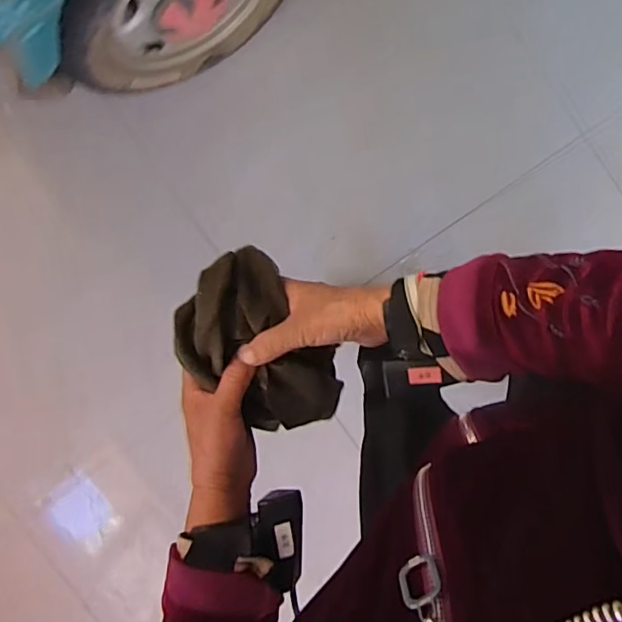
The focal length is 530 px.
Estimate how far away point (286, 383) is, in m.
0.419
